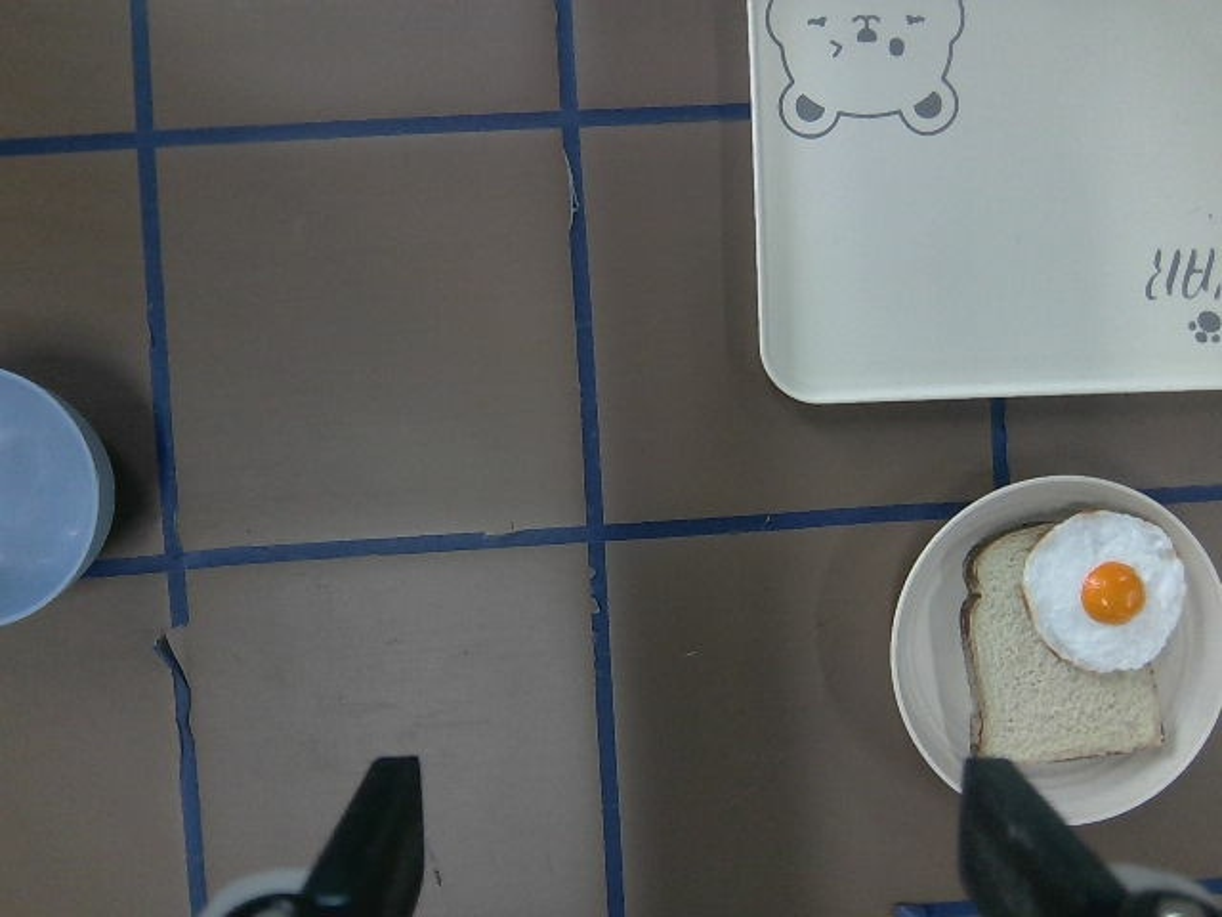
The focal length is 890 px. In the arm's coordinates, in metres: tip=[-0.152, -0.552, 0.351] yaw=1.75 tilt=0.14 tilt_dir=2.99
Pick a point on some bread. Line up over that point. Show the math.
Bread: at (1045, 707)
Where the gripper would land: (615, 574)
Error right in the image ≈ 0.244 m
Error up in the image ≈ -0.080 m
Image right, in the arm's axes = (cos(yaw), sin(yaw)) = (cos(1.75), sin(1.75)) = (-0.178, 0.984)
Image up, in the arm's axes = (-sin(yaw), cos(yaw)) = (-0.984, -0.178)
Move = error right × image right + error up × image up = 0.244 × (-0.178, 0.984) + (-0.080) × (-0.984, -0.178) = (0.035, 0.254) m
Goal = tip + move = (-0.152, -0.552) + (0.035, 0.254) = (-0.117, -0.298) m
Distance to move = √(0.035² + 0.254²) = 0.256 m
Lined up before moving (within 0.02 m)? 0.256 ≥ 0.02, so no
